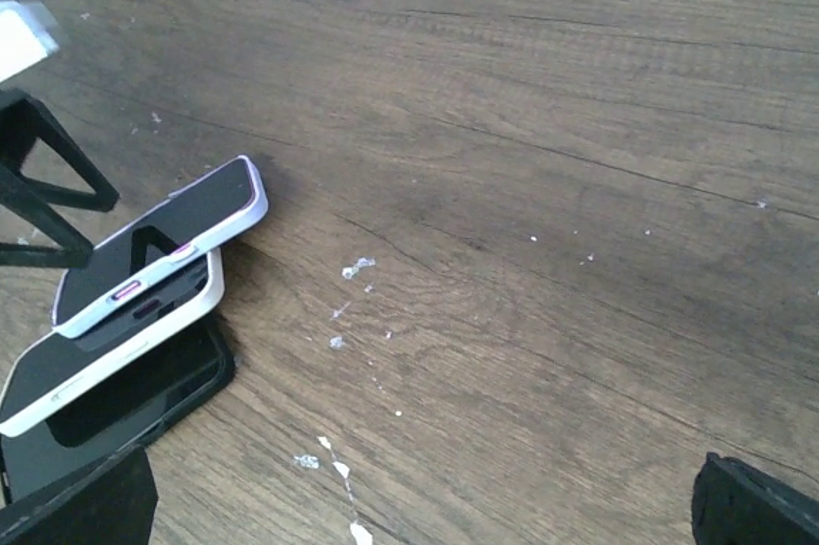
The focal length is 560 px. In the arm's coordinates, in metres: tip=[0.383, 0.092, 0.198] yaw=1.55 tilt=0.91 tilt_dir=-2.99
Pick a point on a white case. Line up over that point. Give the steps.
White case: pixel (204, 303)
Spot straight below the gripper: (520, 532)
Offset right in the image: about -0.166 m
Offset up in the image: about 0.119 m
Image right, in the arm's axes = (cos(yaw), sin(yaw)) = (cos(1.55), sin(1.55)) = (0.021, 1.000)
Image up, in the arm's axes = (-sin(yaw), cos(yaw)) = (-1.000, 0.021)
Move = offset right * image right + offset up * image up = -0.166 * (0.021, 1.000) + 0.119 * (-1.000, 0.021) = (-0.122, -0.164) m
Target = tip + move = (0.383, 0.092) + (-0.122, -0.164) = (0.261, -0.072) m
Length of the move = sqrt((-0.122)^2 + (-0.164)^2) = 0.204 m
Already lined up (within 0.02 m)? 0.204 >= 0.02, so no
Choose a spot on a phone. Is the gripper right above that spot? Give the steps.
Phone: pixel (220, 205)
Spot straight below the gripper: (520, 532)
Offset right in the image: about -0.169 m
Offset up in the image: about 0.186 m
Image right, in the arm's axes = (cos(yaw), sin(yaw)) = (cos(1.55), sin(1.55)) = (0.021, 1.000)
Image up, in the arm's axes = (-sin(yaw), cos(yaw)) = (-1.000, 0.021)
Move = offset right * image right + offset up * image up = -0.169 * (0.021, 1.000) + 0.186 * (-1.000, 0.021) = (-0.190, -0.165) m
Target = tip + move = (0.383, 0.092) + (-0.190, -0.165) = (0.193, -0.073) m
Length of the move = sqrt((-0.190)^2 + (-0.165)^2) = 0.252 m
Lined up (within 0.02 m)? 0.252 >= 0.02, so no
